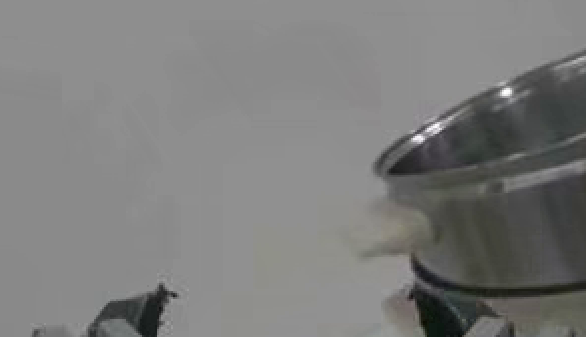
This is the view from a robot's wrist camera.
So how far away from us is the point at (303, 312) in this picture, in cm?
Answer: 72.8 centimetres
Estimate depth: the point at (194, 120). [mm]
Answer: 662 millimetres
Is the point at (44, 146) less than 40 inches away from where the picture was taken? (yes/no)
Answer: yes
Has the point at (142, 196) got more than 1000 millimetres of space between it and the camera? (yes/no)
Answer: no
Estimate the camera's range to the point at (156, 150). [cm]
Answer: 65.3 centimetres
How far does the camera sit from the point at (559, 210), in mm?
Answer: 326 millimetres
